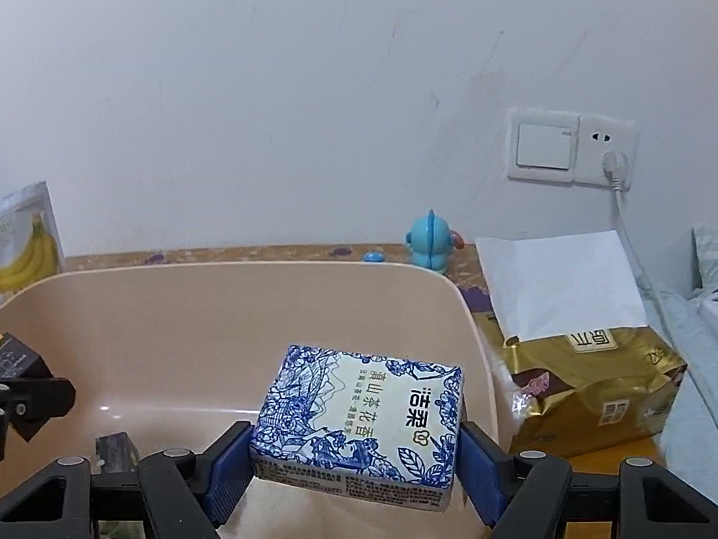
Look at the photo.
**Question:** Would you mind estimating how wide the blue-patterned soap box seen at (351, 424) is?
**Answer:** Around 5.5cm across.

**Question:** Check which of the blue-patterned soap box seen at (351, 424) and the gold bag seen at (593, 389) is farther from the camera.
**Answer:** The gold bag is farther.

